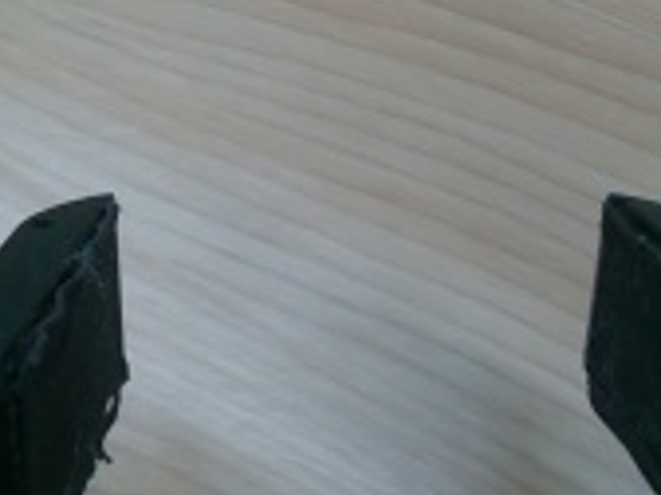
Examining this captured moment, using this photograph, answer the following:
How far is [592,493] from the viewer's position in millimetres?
130

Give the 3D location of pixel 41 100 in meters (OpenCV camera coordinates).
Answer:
(-0.056, -0.028, 0.160)

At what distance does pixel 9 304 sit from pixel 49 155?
0.09 metres

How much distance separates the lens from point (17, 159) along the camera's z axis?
154 mm

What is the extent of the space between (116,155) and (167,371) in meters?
0.04

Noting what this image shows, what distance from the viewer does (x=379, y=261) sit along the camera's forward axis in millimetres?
146

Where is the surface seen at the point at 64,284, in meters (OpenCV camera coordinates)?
(-0.025, 0.003, 0.079)

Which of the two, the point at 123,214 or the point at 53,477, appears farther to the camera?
the point at 123,214

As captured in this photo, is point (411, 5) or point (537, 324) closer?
point (537, 324)

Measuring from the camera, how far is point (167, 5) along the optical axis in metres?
0.17

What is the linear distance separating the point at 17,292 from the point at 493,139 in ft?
0.34

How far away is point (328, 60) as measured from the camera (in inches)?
6.46

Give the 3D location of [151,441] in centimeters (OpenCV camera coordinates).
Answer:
(-2.8, 3.0, 13.2)

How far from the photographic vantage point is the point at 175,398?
13.5 centimetres

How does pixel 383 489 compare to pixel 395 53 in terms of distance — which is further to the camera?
pixel 395 53

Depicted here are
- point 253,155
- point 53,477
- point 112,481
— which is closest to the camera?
point 53,477

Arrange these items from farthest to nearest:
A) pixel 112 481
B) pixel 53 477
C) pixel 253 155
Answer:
pixel 253 155, pixel 112 481, pixel 53 477

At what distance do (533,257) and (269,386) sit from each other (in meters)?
0.05

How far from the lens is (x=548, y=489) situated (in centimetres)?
13.0

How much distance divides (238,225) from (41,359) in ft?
0.26

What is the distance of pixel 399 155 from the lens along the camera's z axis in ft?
0.51

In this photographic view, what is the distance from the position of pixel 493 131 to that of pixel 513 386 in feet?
0.16

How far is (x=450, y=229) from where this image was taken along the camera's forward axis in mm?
148
